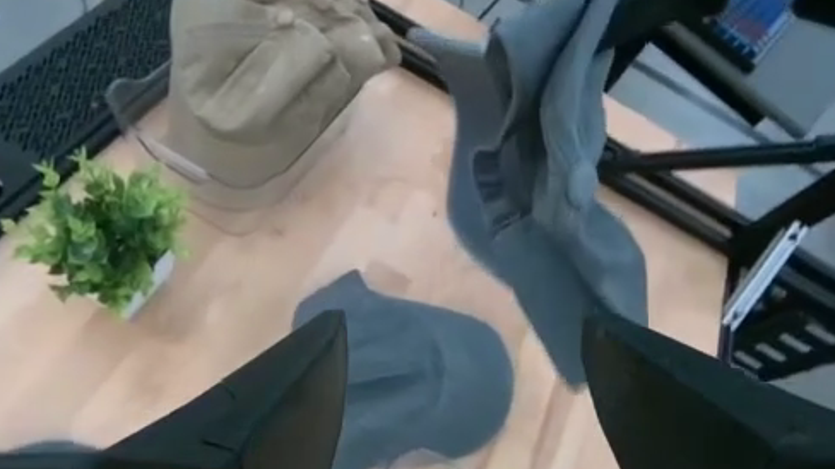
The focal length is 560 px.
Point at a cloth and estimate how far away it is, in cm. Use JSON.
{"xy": [532, 225], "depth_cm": 24.3}
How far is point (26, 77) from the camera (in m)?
0.903
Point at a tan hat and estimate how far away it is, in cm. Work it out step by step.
Pixel: (259, 76)
Edge pixels: (169, 86), (349, 95)
Span in the image = √((349 − 169)² + (95 − 86)²) = 180 px
True span ≈ 16.8 cm
Distance from the camera = focal length × true span ÷ span in the image = 560 × 16.8 ÷ 180 = 52.3 cm
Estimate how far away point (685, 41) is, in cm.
91.3
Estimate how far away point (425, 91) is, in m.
0.763
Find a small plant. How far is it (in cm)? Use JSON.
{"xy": [100, 231], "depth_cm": 39.1}
